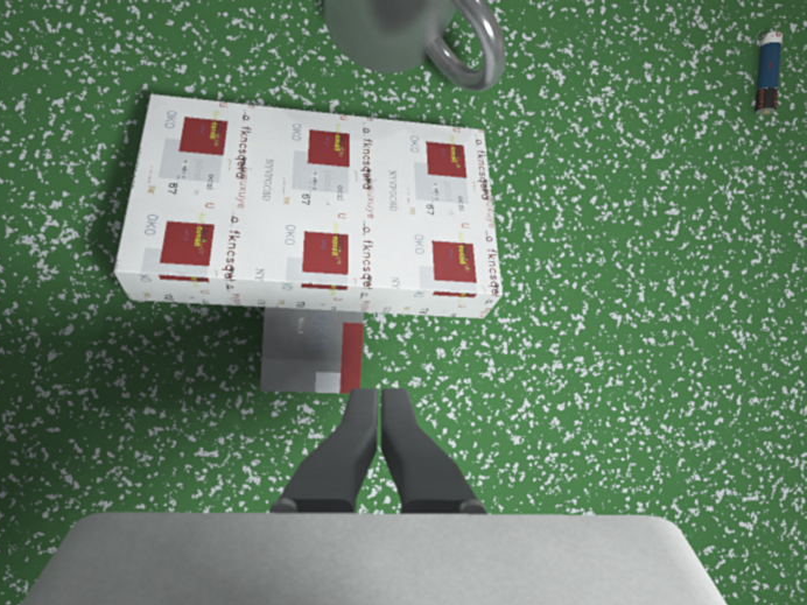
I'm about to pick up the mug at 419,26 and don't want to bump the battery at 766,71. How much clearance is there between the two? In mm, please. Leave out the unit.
173
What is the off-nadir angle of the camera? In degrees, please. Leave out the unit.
11
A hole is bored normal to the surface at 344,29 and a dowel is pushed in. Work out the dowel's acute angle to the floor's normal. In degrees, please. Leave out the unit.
90
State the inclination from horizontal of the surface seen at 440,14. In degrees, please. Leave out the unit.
89
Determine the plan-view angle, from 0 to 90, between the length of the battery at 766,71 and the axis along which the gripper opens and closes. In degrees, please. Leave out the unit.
86
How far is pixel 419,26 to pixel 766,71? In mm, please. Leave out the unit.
214
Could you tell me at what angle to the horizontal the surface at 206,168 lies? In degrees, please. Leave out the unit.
24
